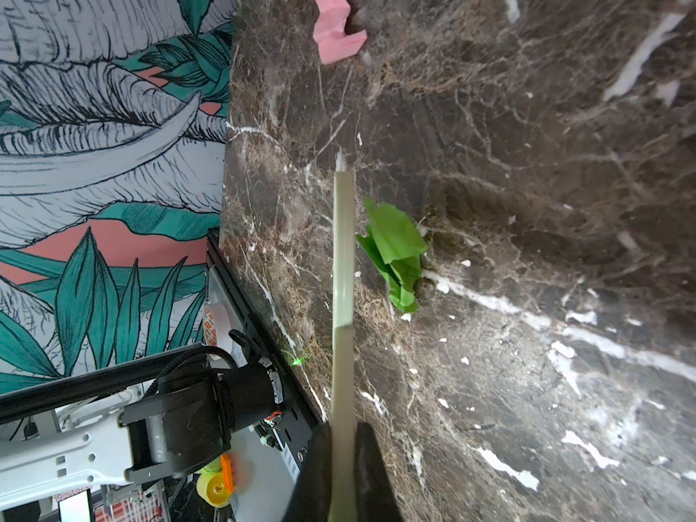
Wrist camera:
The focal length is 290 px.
What's the camera depth reading for pixel (60, 122)? Report lengths in millimetres. -> ~365 millimeters
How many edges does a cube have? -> Twelve edges
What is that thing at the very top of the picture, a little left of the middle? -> A crumpled pink scrap
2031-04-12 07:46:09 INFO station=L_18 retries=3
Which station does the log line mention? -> The log line mentions station L_18.
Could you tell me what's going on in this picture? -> A gripper's view shows crumpled green and pink scraps on a brown marble-patterned surface, with a robot arm and a wall decorated with leaves and animal-like line drawings off to the left.
